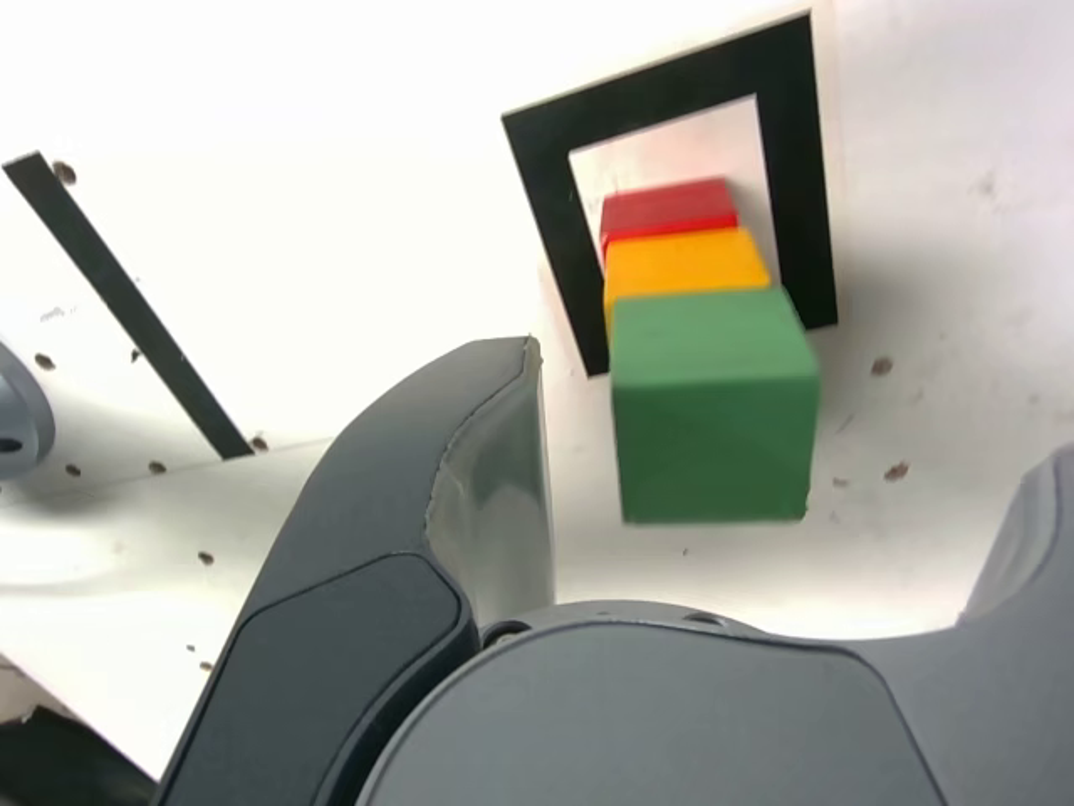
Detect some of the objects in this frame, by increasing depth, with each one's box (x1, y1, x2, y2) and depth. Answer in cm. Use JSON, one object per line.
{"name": "yellow cube", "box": [604, 227, 770, 336], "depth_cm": 17.2}
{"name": "red cube", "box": [601, 178, 738, 252], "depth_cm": 19.8}

